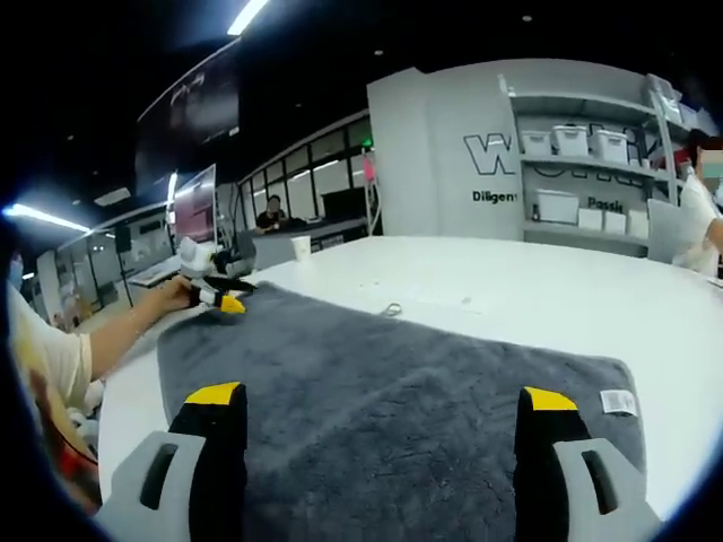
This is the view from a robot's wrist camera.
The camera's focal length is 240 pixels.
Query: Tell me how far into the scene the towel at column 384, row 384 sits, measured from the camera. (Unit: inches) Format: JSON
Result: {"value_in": 8.9}
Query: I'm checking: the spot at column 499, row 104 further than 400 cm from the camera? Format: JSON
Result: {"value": false}
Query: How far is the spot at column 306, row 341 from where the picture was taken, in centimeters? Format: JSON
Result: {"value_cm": 31.8}
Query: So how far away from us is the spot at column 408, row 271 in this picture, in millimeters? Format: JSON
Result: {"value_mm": 583}
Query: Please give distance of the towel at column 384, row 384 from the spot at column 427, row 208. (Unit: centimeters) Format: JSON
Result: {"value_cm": 255.1}
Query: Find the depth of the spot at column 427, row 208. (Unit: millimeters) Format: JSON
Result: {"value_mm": 2531}
